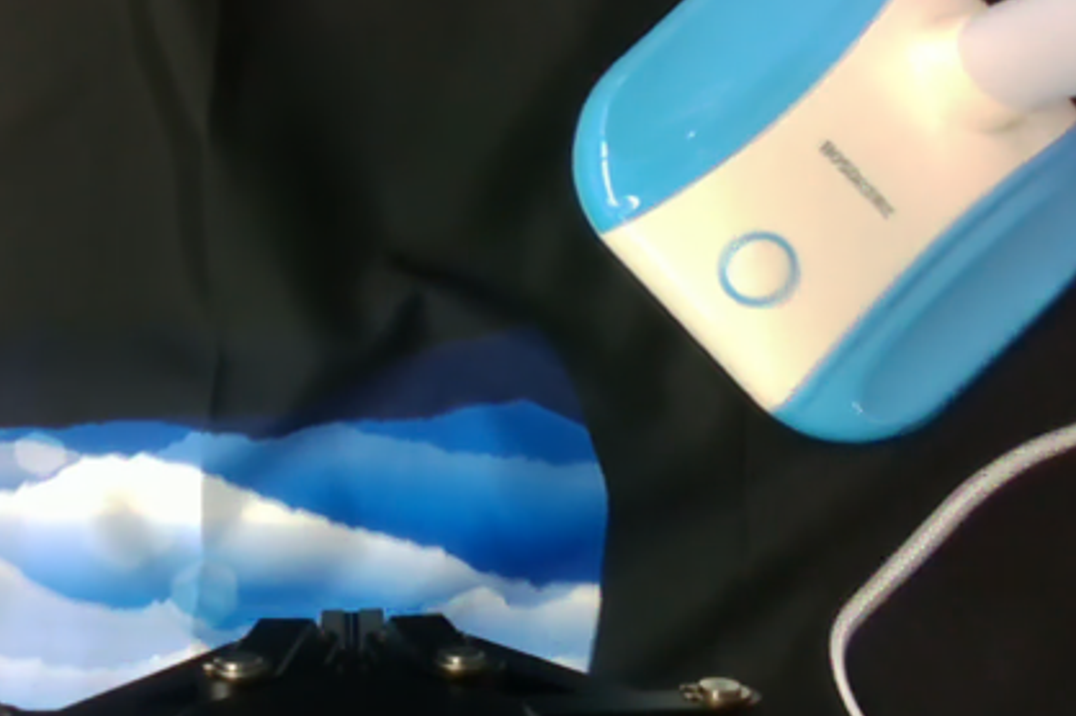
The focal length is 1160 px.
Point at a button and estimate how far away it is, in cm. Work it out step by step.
Pixel: (758, 263)
Endpoints: (722, 269), (796, 269)
Apparent size = 796 - 722 = 74 px
True size ≈ 2.5 cm
Depth = focal length × true size / apparent size = 1160 × 2.5 / 74 = 39.2 cm
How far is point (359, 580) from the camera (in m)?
0.436
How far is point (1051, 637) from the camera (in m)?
0.448
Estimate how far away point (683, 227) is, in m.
0.412
